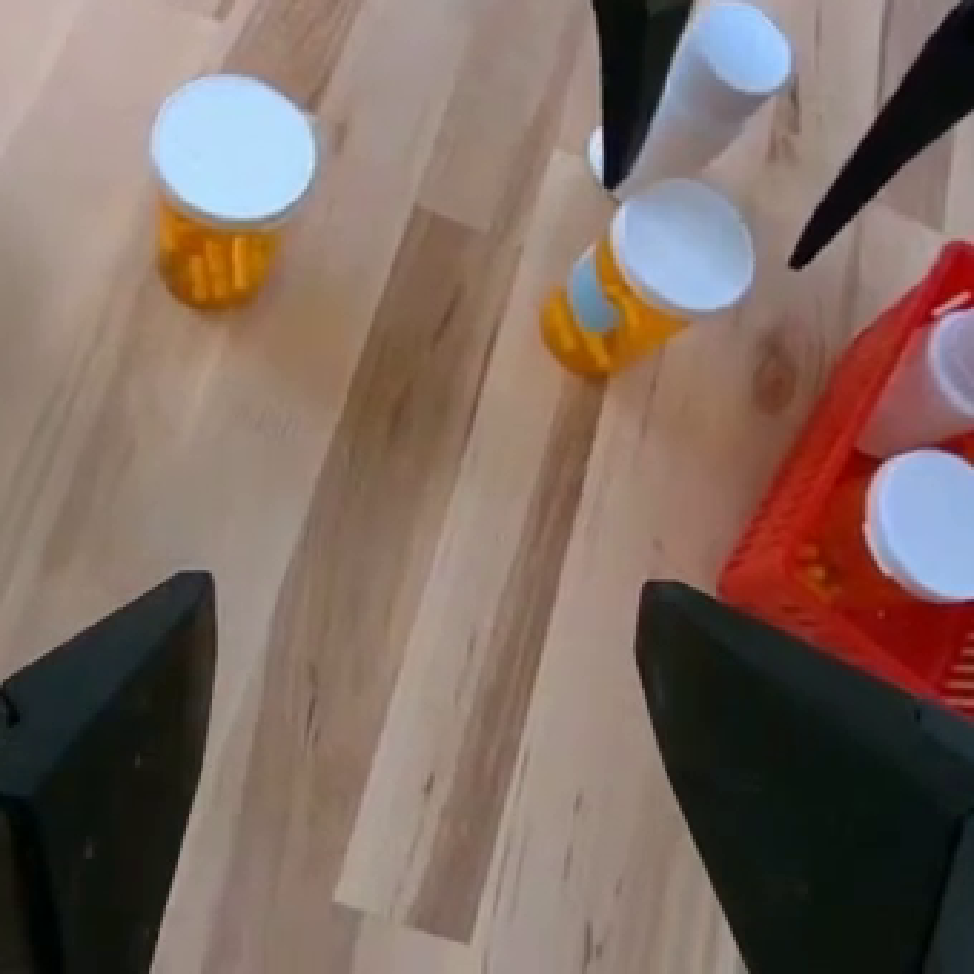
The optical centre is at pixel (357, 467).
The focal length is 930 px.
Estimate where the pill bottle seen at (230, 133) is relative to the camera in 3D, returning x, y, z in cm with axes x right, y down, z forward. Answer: -3.4, -9.1, 25.2
